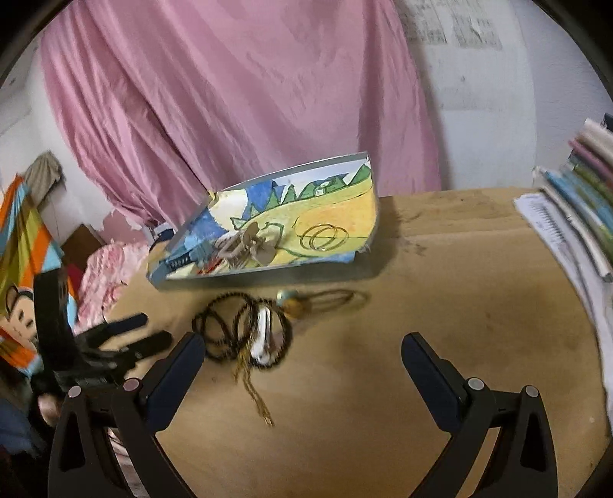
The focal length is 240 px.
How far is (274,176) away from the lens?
16.81 inches

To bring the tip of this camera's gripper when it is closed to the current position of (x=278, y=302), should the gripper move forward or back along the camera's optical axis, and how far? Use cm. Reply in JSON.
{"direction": "forward", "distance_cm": 8.4}

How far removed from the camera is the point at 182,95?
640mm

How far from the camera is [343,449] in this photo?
0.122 metres

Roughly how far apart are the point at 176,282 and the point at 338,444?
0.929ft

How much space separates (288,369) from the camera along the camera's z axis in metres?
0.182

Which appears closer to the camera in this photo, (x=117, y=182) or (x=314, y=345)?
(x=314, y=345)

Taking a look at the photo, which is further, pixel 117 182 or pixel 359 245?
pixel 117 182

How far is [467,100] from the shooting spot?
503mm

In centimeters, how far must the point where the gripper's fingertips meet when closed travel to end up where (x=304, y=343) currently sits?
7.2

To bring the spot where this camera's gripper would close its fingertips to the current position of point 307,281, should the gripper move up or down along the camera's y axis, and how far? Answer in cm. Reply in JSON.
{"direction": "up", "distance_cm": 2.2}

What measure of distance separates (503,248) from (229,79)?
921 millimetres

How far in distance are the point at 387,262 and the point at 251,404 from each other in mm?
181

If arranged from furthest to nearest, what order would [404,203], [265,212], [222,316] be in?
1. [265,212]
2. [404,203]
3. [222,316]

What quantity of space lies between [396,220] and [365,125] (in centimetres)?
56.6

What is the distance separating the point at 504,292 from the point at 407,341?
0.454 ft

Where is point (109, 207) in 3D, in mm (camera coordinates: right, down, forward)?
(-1672, -518, 1481)

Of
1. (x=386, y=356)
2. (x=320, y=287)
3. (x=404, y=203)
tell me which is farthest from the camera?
(x=404, y=203)

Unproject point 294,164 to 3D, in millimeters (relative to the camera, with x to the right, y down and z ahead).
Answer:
(-30, -391, 845)

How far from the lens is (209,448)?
14.5 cm

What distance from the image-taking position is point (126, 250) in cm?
144.2

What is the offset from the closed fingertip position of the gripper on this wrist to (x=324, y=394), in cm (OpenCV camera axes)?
(1.5, 5.9, 2.8)

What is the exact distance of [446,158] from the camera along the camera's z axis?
2.261ft

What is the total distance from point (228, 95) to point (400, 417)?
98.0 centimetres

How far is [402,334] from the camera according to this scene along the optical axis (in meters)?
0.167

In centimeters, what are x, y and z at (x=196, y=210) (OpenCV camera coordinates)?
(-22.4, -11.8, 45.4)
